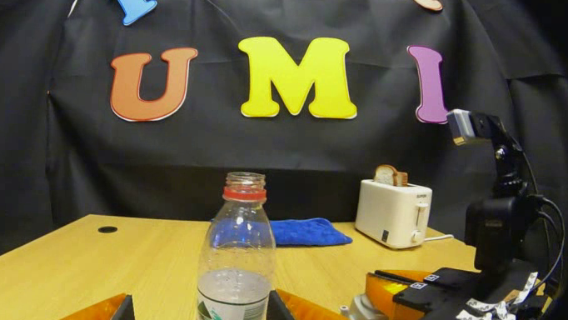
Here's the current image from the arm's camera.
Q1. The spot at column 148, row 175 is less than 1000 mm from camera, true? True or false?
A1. True.

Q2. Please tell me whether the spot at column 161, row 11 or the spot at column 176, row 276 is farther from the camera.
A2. The spot at column 161, row 11.

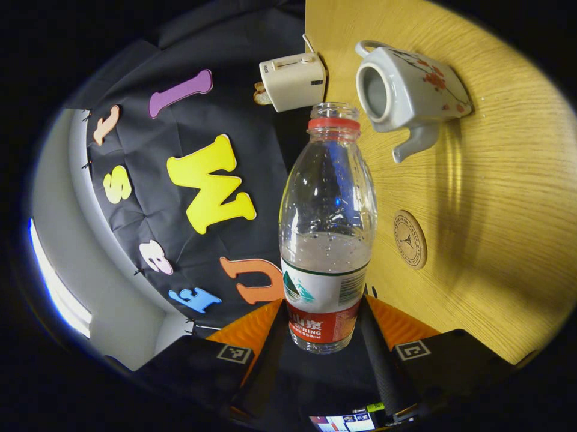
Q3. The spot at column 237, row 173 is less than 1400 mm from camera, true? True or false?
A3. True.

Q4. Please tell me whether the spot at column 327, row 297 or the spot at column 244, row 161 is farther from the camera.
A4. The spot at column 244, row 161.

